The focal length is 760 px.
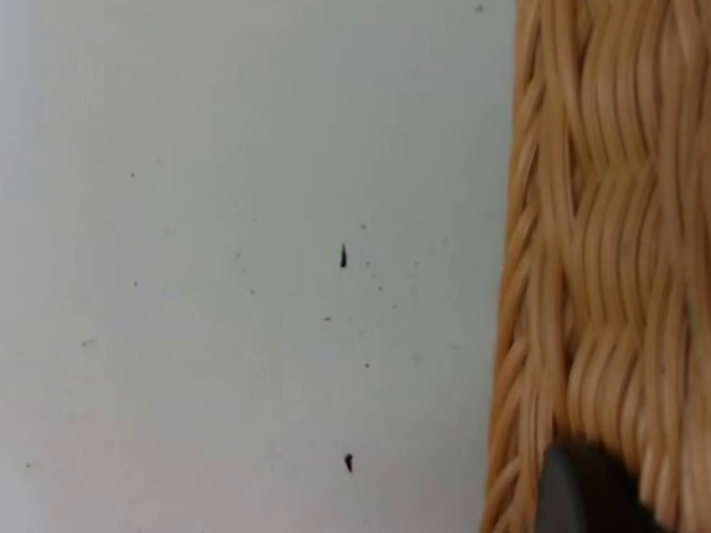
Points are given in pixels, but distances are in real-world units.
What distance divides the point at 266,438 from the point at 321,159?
7.0 cm

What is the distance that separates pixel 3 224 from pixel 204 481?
0.074 metres

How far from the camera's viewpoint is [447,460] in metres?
0.207

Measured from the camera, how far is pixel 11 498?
0.163 metres

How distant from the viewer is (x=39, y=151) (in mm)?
161

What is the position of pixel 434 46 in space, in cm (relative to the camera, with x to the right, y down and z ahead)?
(2.1, -5.7, 19.9)

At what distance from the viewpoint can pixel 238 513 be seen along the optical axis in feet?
0.602

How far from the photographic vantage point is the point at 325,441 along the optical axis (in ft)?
0.629

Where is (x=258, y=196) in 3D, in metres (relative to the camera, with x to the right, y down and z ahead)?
(-0.023, -0.017, 0.181)

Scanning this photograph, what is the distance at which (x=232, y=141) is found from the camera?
0.180 m

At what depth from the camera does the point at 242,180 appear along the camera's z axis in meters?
0.182

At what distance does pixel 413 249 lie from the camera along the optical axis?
0.654 ft

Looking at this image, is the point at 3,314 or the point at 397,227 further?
the point at 397,227

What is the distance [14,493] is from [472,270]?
0.123m

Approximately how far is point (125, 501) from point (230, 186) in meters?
0.076

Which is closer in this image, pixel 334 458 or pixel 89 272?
pixel 89 272

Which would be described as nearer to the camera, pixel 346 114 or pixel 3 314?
pixel 3 314
